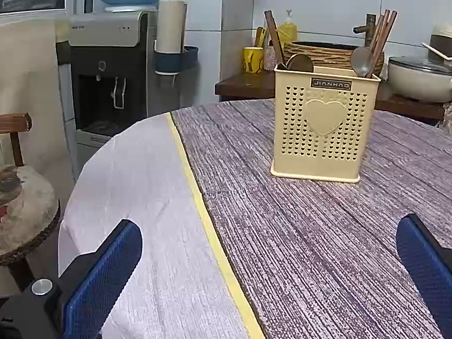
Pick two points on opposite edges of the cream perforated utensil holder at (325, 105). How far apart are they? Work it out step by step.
Actual span ≈ 13.0 cm
Edges: (275, 119), (369, 127)
Span in pixels = sqrt((369 - 275)^2 + (127 - 119)^2) = 94 px
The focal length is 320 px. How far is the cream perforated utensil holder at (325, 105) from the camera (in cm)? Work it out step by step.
Distance from the camera = focal length * actual span / span in pixels = 320 * 13.0 / 94 = 44.3 cm
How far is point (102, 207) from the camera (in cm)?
33.8
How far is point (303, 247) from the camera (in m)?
0.307
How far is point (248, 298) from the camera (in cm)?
23.8
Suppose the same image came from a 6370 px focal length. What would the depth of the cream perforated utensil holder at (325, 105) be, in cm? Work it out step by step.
Distance from the camera = focal length * actual span / span in pixels = 6370 * 13.0 / 94 = 881.0 cm
